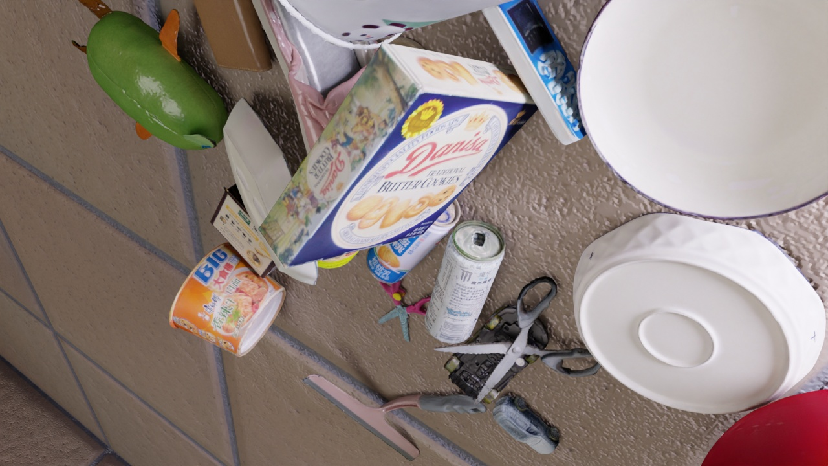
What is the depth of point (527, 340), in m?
0.621
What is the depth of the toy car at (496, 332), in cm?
68.2
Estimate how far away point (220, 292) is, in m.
0.835
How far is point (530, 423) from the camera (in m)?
0.722
